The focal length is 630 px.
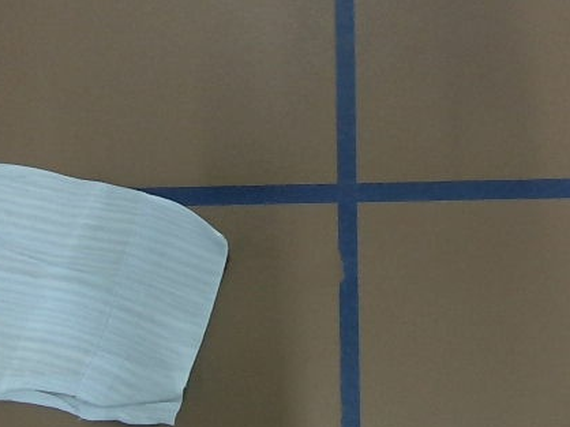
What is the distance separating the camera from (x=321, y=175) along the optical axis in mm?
327

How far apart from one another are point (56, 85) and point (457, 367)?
0.257 meters

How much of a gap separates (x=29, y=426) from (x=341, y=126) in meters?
0.228

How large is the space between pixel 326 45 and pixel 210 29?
6.2cm

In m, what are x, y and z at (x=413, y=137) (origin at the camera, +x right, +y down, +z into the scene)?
(0.066, -0.039, 0.324)

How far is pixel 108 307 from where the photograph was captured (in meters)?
0.331

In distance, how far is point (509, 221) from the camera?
316mm

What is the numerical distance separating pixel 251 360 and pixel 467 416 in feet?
0.372

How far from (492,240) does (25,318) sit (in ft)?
0.806

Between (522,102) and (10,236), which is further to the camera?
(10,236)

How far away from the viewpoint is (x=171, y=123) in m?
0.337

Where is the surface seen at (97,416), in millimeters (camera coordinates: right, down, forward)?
(-97, 105, 327)

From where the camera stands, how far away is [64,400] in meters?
0.330

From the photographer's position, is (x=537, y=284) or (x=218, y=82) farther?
(x=218, y=82)

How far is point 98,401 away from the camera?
32.7cm

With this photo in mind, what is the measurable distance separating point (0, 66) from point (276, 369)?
0.219 m

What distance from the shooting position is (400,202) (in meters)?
0.322

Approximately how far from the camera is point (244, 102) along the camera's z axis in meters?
0.334

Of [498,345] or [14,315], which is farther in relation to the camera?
[14,315]

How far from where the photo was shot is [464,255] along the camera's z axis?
317 mm

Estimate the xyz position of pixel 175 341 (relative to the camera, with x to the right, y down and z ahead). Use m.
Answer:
(-0.057, 0.066, 0.326)
